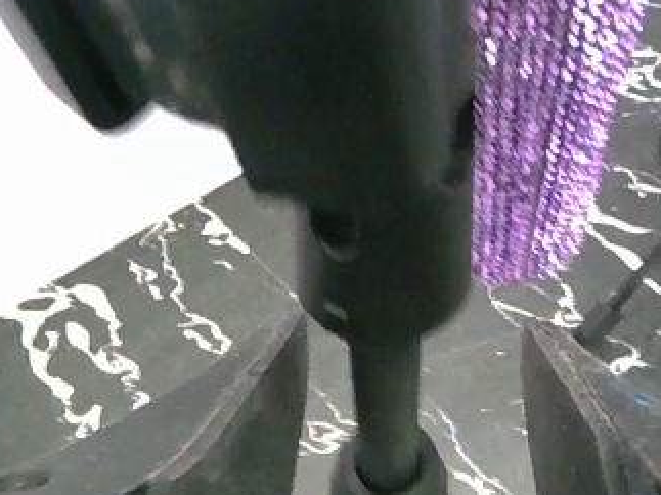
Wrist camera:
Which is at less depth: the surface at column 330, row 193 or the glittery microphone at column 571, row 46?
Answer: The surface at column 330, row 193 is closer.
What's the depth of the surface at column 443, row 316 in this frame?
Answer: Maybe 10.1 cm.
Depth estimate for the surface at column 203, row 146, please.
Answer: Somewhere near 39.4 cm.
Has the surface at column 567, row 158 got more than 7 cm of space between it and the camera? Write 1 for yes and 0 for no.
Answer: 1
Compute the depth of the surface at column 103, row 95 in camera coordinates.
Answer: It's roughly 6.2 cm from the lens.
